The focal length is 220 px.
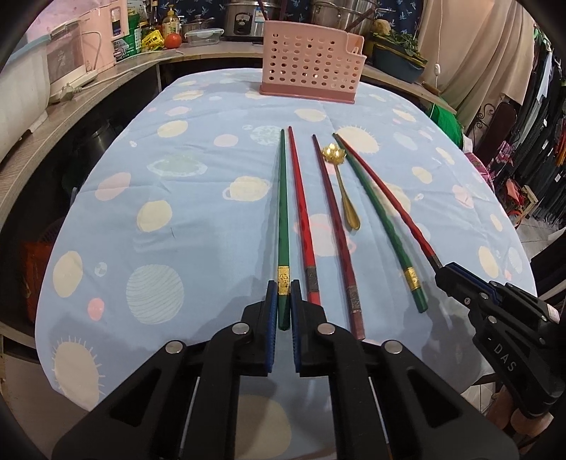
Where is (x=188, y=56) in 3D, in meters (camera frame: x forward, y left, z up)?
(0.447, 0.283, 0.517)

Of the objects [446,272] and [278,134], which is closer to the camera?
[446,272]

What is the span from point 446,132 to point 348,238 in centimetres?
103.1

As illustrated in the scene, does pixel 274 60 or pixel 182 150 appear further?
pixel 274 60

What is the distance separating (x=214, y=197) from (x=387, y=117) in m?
0.362

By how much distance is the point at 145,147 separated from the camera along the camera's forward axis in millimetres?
223

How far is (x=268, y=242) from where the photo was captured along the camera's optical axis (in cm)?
16.6

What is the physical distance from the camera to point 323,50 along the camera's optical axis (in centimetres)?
27.0

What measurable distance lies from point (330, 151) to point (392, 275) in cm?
15.0

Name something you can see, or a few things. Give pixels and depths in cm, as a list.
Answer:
- pink basket (308, 61): 29.0 cm

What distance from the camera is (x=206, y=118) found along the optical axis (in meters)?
0.271

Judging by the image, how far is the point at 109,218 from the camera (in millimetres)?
158

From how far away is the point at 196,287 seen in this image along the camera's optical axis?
0.454ft

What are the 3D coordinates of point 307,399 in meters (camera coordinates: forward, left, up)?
(0.103, -0.015, -0.105)

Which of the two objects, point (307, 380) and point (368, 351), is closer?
point (368, 351)

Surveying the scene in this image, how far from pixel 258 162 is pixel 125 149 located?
0.188m

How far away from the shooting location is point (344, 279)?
15.4 centimetres

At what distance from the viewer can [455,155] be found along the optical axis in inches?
12.83
